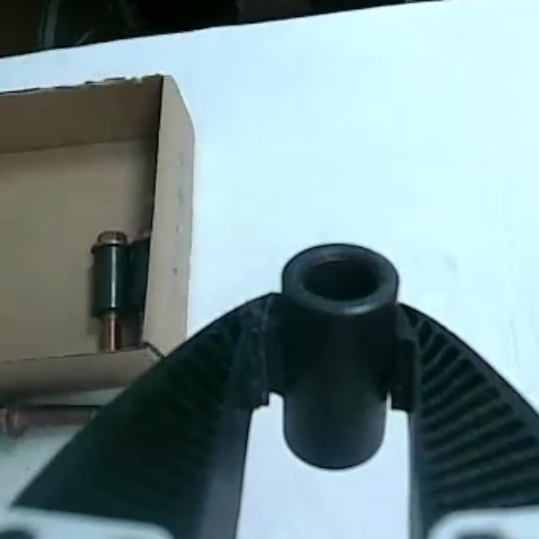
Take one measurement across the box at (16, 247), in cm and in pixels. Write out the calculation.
Real span: about 16.2 cm
Opposite edges: (0, 93), (31, 393)
Span in the image = sqrt((31 - 0)^2 + (393 - 93)^2) = 302 px
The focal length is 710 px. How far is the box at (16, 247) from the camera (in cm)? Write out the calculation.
Distance = focal length * real span / span in the image = 710 * 16.2 / 302 = 38.1 cm
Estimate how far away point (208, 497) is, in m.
0.09
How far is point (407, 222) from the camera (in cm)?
37.8
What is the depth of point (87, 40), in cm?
147.2
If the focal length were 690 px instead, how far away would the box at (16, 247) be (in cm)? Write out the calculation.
Distance = focal length * real span / span in the image = 690 * 16.2 / 302 = 37.0 cm
